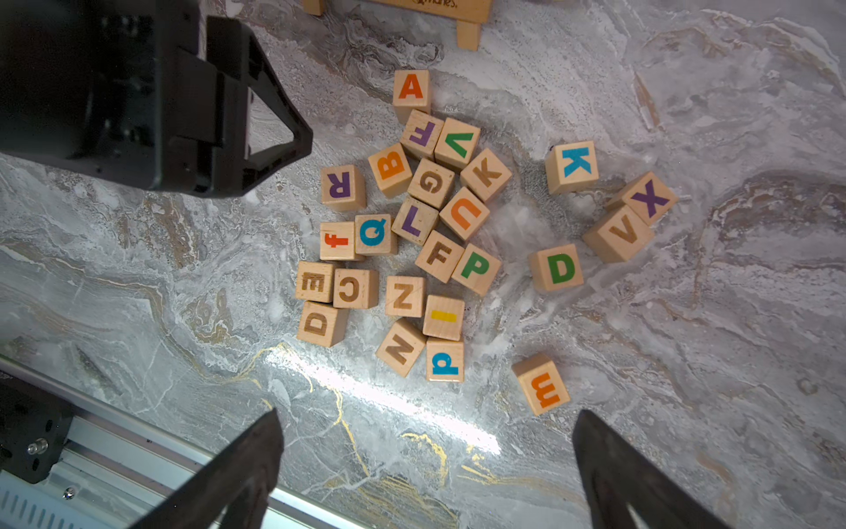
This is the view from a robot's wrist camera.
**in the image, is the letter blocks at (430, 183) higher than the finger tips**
yes

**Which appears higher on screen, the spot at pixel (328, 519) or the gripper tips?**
the gripper tips

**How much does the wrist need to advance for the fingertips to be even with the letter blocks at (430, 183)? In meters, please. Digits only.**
0.178

